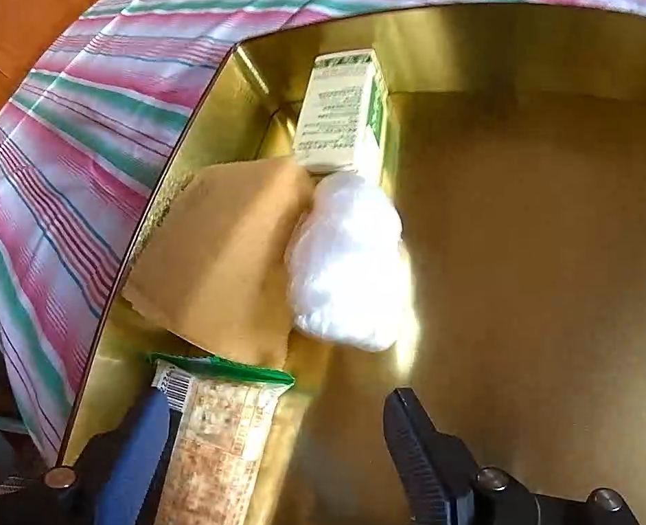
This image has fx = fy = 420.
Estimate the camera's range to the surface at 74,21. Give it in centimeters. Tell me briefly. In camera coordinates, the surface at 74,21 has a depth of 57.3 centimeters.
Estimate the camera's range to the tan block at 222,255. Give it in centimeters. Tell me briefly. In camera coordinates, the tan block at 222,255 has a depth of 13.1 centimeters.
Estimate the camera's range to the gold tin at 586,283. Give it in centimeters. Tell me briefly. In camera coordinates, the gold tin at 586,283 has a depth of 13.7 centimeters.
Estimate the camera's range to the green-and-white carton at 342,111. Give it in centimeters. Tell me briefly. In camera coordinates, the green-and-white carton at 342,111 has a depth of 17.0 centimeters.
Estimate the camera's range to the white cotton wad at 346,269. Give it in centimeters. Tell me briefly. In camera coordinates, the white cotton wad at 346,269 has a depth of 12.9 centimeters.
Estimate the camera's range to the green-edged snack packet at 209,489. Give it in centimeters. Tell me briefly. In camera coordinates, the green-edged snack packet at 209,489 has a depth of 12.4 centimeters.
